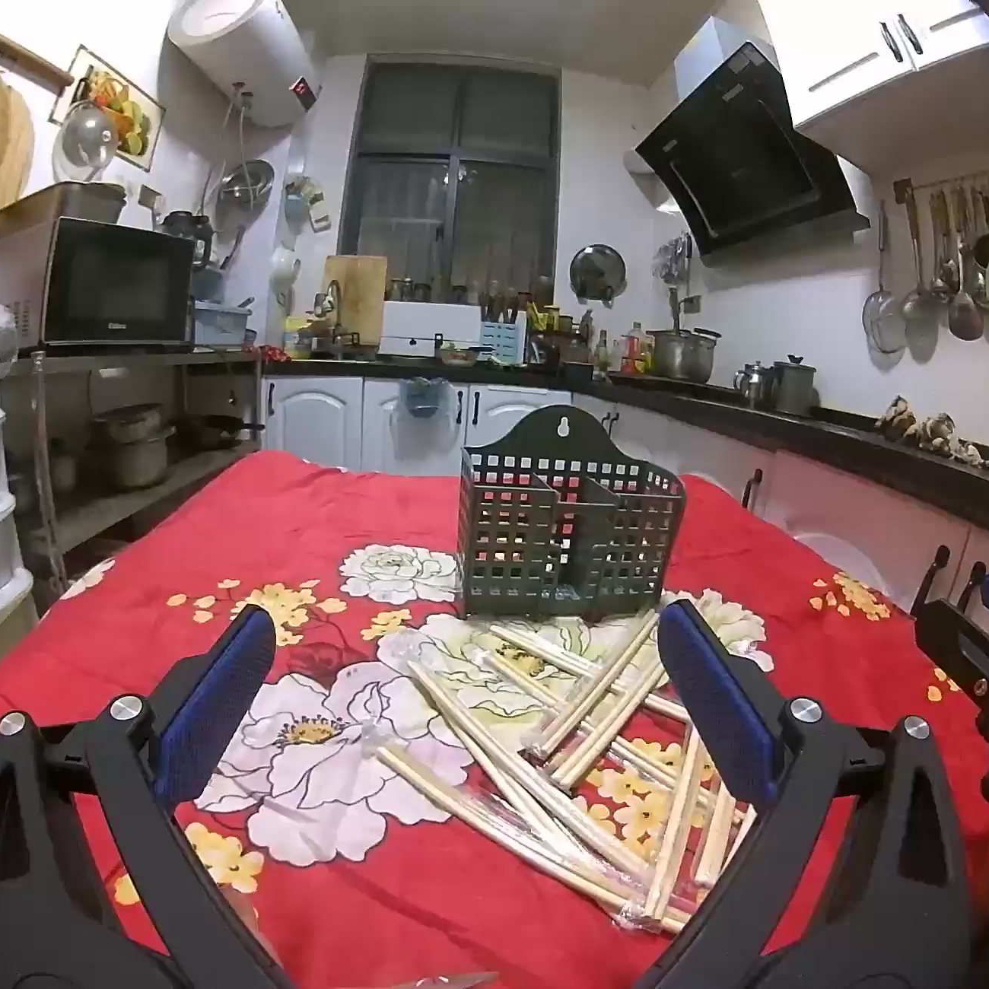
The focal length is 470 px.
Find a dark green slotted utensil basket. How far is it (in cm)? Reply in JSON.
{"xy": [567, 526], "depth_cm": 36.0}
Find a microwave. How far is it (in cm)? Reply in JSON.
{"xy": [116, 300], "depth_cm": 73.8}
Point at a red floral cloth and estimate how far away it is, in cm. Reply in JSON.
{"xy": [170, 599], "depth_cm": 32.0}
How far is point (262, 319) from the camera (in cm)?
193.5
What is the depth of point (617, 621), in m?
0.348
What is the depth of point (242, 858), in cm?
13.3
